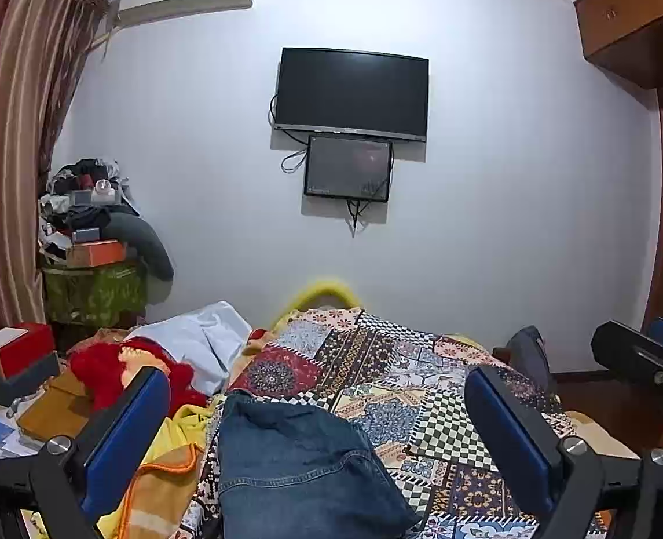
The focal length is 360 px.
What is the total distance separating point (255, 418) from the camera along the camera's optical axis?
0.502m

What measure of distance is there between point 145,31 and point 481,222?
7.322ft

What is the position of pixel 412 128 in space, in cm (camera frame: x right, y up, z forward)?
(39.3, 67.1, 158.5)

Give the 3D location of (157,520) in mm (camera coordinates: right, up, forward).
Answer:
(-222, -327, 334)

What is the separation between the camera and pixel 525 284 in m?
1.764

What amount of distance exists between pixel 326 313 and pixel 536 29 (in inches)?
79.74

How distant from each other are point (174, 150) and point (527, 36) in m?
2.119

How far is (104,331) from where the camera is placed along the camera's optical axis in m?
0.987

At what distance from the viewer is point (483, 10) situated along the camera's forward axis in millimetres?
1485

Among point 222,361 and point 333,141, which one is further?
point 333,141

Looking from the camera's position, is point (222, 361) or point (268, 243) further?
point (268, 243)

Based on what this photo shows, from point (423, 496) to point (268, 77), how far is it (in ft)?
5.993

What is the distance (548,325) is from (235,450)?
1.963m

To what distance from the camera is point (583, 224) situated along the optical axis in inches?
66.31

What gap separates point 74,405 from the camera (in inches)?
23.72

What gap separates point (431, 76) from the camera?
1584 millimetres

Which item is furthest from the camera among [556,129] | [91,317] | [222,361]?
[556,129]

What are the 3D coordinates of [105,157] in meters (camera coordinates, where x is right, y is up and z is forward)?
(-1.325, 0.658, 1.711)

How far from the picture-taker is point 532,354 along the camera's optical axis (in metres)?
1.620

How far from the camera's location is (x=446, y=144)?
1.650 meters

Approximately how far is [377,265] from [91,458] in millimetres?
1744

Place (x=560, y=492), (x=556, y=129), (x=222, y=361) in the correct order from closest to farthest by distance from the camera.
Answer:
(x=560, y=492) < (x=222, y=361) < (x=556, y=129)

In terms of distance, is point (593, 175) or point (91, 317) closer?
point (91, 317)
